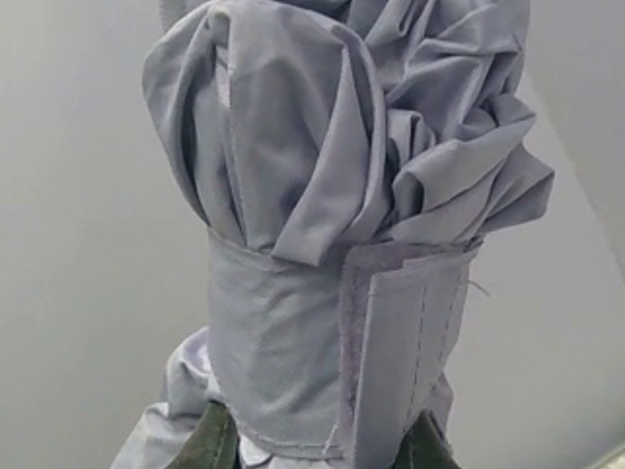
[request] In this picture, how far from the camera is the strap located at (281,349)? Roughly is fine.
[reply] 10 cm
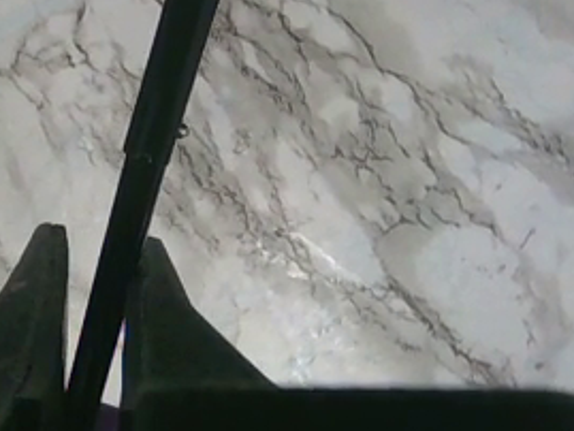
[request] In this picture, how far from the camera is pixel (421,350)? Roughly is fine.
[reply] 39 cm
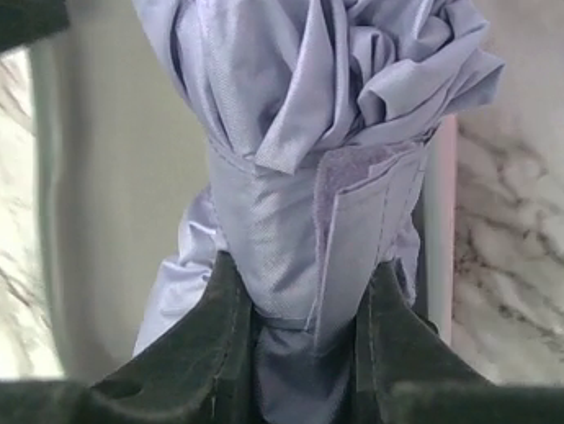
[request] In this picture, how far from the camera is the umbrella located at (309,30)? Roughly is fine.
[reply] 9 cm
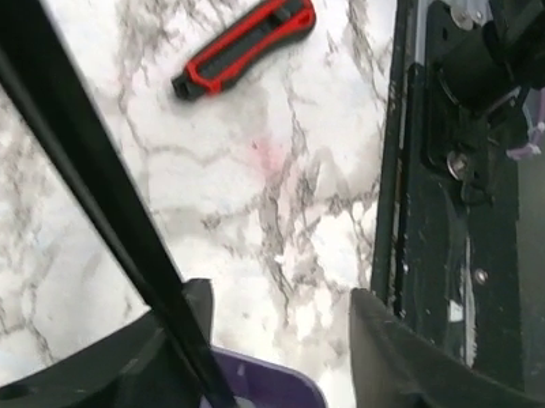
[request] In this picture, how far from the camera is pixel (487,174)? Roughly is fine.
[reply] 47 cm
